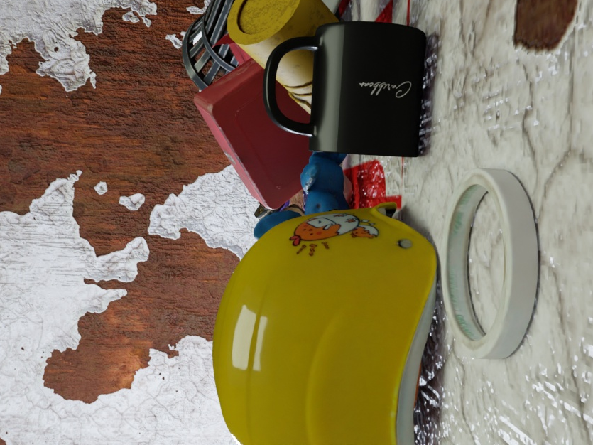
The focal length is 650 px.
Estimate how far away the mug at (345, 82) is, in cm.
46.0
